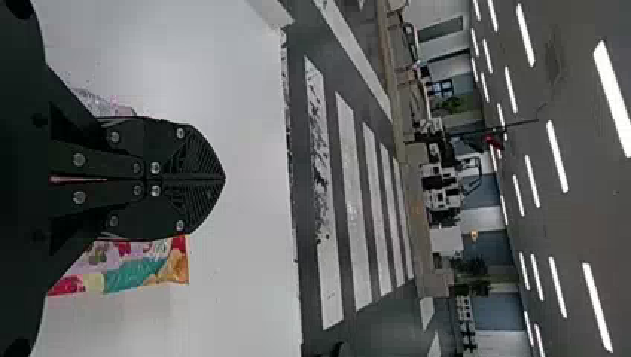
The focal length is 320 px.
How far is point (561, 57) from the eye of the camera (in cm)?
464.2

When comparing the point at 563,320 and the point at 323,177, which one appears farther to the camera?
the point at 563,320

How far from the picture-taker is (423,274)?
624.4 cm

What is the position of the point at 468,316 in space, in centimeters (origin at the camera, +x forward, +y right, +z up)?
(1341.4, 615.8, -581.7)

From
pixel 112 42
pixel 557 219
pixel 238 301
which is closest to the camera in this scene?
pixel 112 42

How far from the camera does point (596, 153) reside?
13.300ft

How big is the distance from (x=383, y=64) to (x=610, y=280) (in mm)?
5169

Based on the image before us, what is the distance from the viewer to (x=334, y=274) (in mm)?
2655

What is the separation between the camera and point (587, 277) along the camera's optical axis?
503.1 cm

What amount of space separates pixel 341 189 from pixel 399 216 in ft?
9.090

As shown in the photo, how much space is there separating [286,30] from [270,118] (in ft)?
7.429

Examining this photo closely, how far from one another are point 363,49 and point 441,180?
502.3cm

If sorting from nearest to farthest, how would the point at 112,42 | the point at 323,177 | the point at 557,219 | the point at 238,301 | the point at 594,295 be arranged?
the point at 112,42 → the point at 238,301 → the point at 323,177 → the point at 594,295 → the point at 557,219

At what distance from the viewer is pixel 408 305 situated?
5104 millimetres

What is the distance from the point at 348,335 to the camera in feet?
8.944

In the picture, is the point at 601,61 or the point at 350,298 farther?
the point at 601,61

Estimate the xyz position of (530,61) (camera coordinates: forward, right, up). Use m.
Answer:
(5.998, 3.929, 2.164)

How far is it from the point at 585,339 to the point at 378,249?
476.7cm

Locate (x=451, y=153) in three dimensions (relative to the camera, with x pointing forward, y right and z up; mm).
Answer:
(9666, 3926, 695)

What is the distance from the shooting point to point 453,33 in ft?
45.096

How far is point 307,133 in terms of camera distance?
2.642m

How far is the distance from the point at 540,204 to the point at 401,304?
15.478ft

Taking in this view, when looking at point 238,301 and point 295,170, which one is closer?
point 238,301
